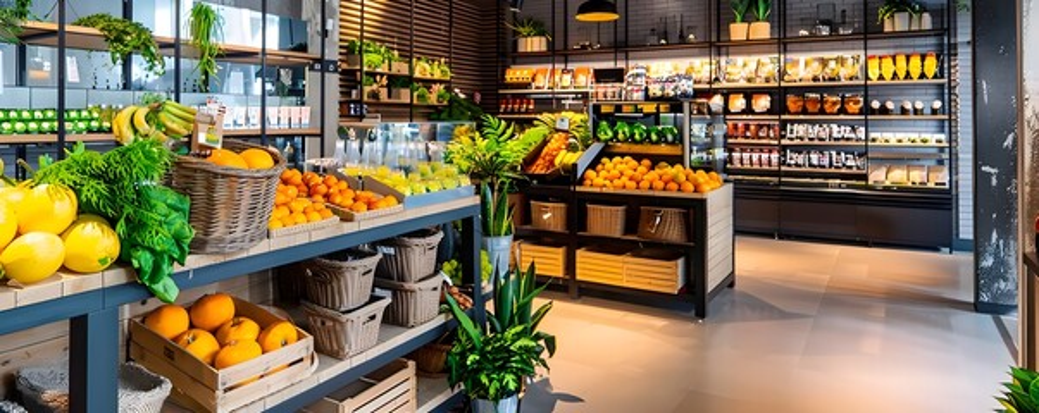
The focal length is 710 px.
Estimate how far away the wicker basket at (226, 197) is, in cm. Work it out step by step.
Edge pixels: (167, 177), (280, 177)
Actual span ≈ 28.4 cm
Span in the image = 280 − 167 = 113 px
Distance from the camera = focal length × actual span ÷ span in the image = 710 × 28.4 ÷ 113 = 178.4 cm
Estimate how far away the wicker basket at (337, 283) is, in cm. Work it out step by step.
Edge pixels: (303, 266), (377, 266)
Actual span ≈ 26.6 cm
Span in the image = 377 − 303 = 74 px
Distance from the camera = focal length × actual span ÷ span in the image = 710 × 26.6 ÷ 74 = 255.2 cm
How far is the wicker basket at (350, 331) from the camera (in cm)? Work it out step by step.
Edge pixels: (299, 308), (390, 302)
Actual span ≈ 31.9 cm
Span in the image = √((390 − 299)² + (308 − 302)²) = 91 px
Distance from the camera = focal length × actual span ÷ span in the image = 710 × 31.9 ÷ 91 = 248.9 cm
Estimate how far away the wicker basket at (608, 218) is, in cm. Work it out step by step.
Edge pixels: (586, 221), (626, 221)
Actual span ≈ 32.2 cm
Span in the image = 626 − 586 = 40 px
Distance from the camera = focal length × actual span ÷ span in the image = 710 × 32.2 ÷ 40 = 571.6 cm
